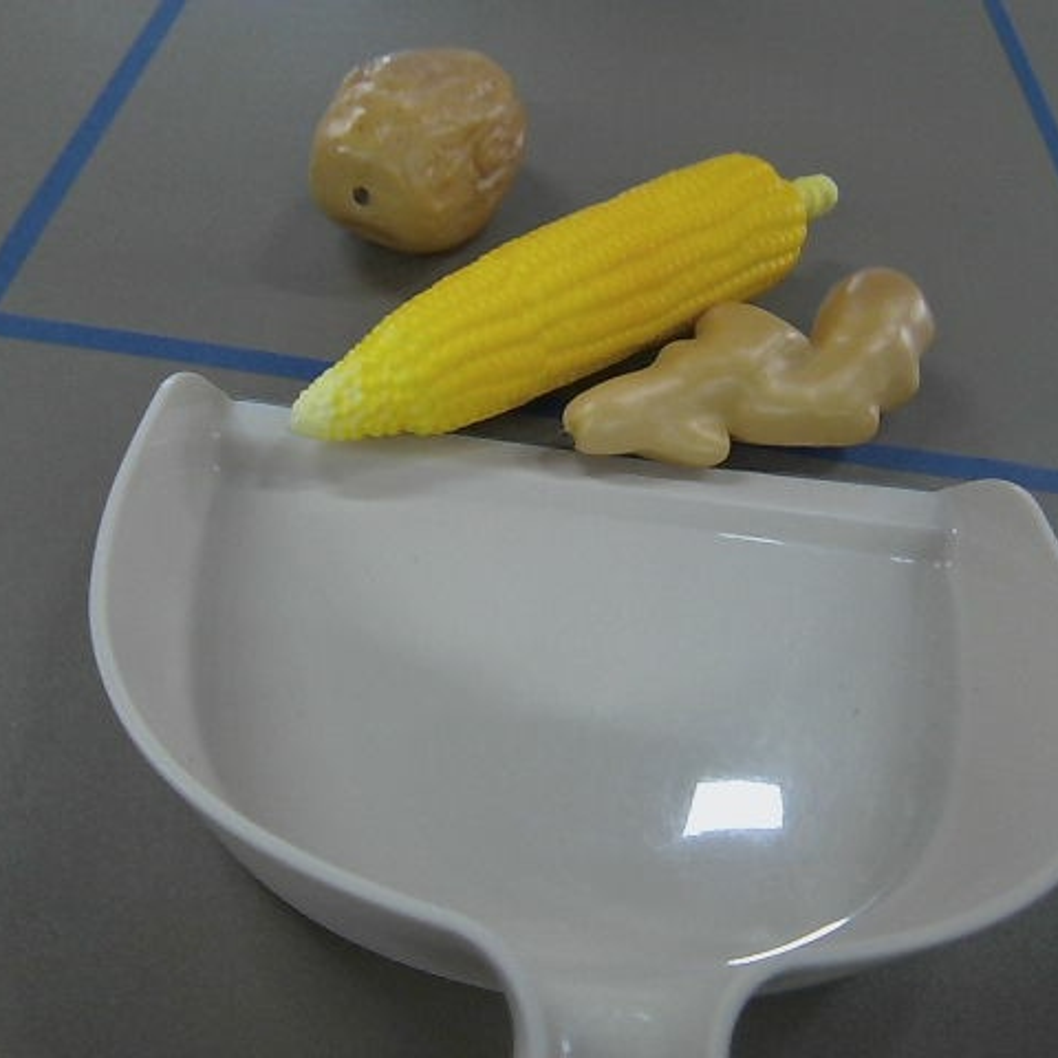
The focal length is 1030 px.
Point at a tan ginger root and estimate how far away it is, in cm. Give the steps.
Location: (746, 380)
Edges: (732, 303), (766, 444)
Size in the image = √((766 - 732)² + (444 - 303)²) = 145 px
Physical size ≈ 4.5 cm
Depth = focal length × physical size / size in the image = 1030 × 4.5 / 145 = 32.0 cm
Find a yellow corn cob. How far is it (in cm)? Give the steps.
Location: (613, 276)
Edges: (529, 234), (594, 372)
Size in the image = √((594 - 529)² + (372 - 234)²) = 153 px
Physical size ≈ 4.3 cm
Depth = focal length × physical size / size in the image = 1030 × 4.3 / 153 = 28.9 cm
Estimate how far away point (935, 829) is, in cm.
24.3
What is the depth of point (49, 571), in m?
0.26
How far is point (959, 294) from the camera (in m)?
0.38
